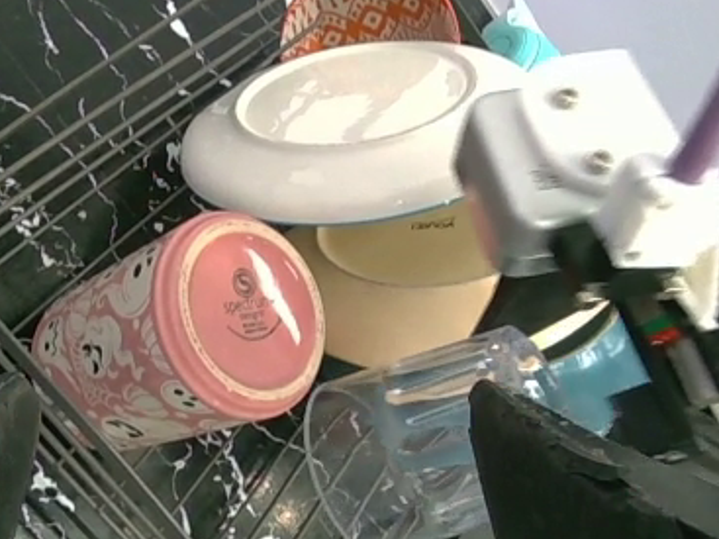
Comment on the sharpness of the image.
Somewhat soft and blurry
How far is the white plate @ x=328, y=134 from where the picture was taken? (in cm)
40.0 centimeters
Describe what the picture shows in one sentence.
A wire rack on a black marbled surface holds a pink ghost-patterned mug, a clear cup and several dishes, with parts of a robot or gripper in view.
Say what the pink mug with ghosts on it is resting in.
A metal wire rack
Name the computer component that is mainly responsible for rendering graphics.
The GPU
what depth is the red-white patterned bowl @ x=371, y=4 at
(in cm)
53.2 centimeters
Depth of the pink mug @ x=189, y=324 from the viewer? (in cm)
27.8 centimeters
